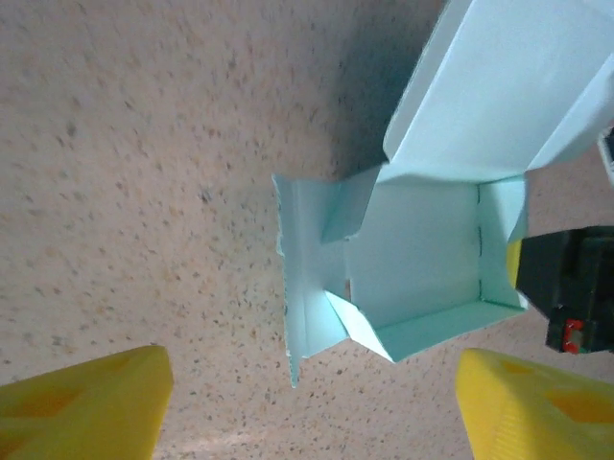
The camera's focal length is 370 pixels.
depth of the box at pixel 422,259 relative to the spot at pixel 596,33, how much more
[m] Round it.
=> 0.10
What's the depth of the spot at pixel 467,270 in this frame in m? Round it.
=> 0.30
Can you tell how far the spot at pixel 295,106 is from the camera in m? Round it.
=> 0.22
